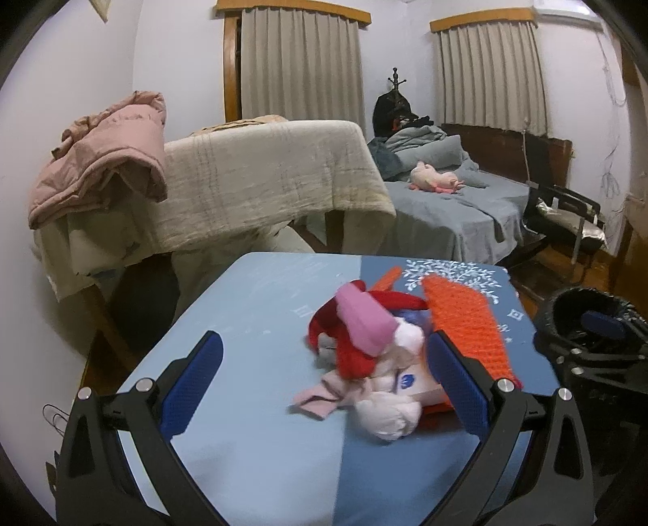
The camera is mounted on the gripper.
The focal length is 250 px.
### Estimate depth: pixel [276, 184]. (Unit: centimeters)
About 62.2 cm.

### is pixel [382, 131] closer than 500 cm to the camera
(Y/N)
Y.

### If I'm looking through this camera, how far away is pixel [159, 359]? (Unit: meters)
About 0.276 m.

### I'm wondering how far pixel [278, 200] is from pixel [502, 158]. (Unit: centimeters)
About 270.1 cm.

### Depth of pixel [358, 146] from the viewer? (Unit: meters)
About 0.656 m.

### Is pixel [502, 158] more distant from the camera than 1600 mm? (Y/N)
Y.

